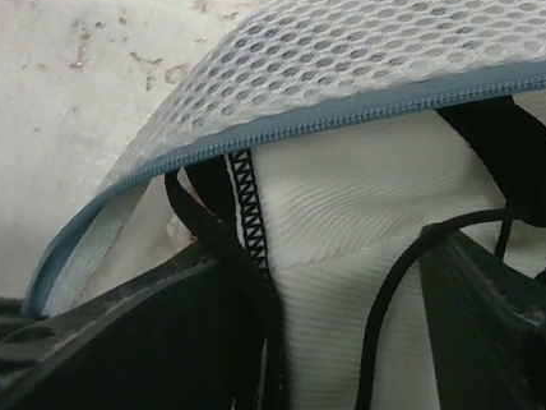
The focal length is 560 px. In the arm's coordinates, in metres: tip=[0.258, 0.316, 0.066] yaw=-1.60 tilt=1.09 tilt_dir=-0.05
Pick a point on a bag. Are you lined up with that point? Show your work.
Bag: at (468, 81)
Going straight down, the gripper lands at: (335, 232)
Offset right in the image ≈ 0.024 m
Offset up in the image ≈ 0.025 m
Image right, in the arm's axes = (cos(yaw), sin(yaw)) = (cos(-1.60), sin(-1.60)) = (-0.029, -1.000)
Image up, in the arm's axes = (-sin(yaw), cos(yaw)) = (1.000, -0.029)
Move = offset right × image right + offset up × image up = 0.024 × (-0.029, -1.000) + 0.025 × (1.000, -0.029) = (0.024, -0.025) m
New position = tip + move = (0.258, 0.316) + (0.024, -0.025) = (0.282, 0.291) m
Length of the move = √(0.024² + (-0.025)²) = 0.035 m
Lined up (within 0.02 m)? 0.035 ≥ 0.02, so no
